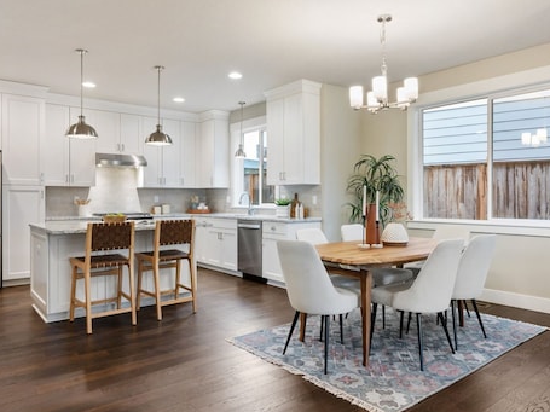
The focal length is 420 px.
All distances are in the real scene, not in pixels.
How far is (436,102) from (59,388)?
4797 mm

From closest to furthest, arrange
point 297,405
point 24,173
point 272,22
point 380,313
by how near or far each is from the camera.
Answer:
point 297,405
point 272,22
point 380,313
point 24,173

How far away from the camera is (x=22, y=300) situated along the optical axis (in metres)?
4.68

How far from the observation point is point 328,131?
5.56 metres

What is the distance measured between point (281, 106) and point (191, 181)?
8.29 ft

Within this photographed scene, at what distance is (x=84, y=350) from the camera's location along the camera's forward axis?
3.15m

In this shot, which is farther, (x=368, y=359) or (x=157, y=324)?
(x=157, y=324)

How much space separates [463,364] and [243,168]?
499cm

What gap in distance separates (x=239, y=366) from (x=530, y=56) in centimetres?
412

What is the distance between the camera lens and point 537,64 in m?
4.24

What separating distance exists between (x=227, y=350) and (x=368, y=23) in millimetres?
2948

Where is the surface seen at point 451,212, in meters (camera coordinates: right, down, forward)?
(2.16, 0.07, 5.17)

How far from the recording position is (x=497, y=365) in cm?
294

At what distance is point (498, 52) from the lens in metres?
4.40

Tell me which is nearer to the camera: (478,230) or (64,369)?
(64,369)

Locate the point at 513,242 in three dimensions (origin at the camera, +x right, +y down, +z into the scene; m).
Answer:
(2.52, 0.38, 4.49)

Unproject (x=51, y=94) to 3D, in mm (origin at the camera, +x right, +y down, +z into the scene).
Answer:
(-3215, -1600, 5866)

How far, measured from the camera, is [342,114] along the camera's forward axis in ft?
18.9

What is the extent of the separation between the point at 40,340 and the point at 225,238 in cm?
318

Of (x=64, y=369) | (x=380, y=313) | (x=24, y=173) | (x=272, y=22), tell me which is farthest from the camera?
(x=24, y=173)

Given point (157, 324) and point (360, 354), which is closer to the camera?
point (360, 354)

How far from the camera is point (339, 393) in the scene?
2.49 m

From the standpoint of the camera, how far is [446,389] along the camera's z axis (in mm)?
2565
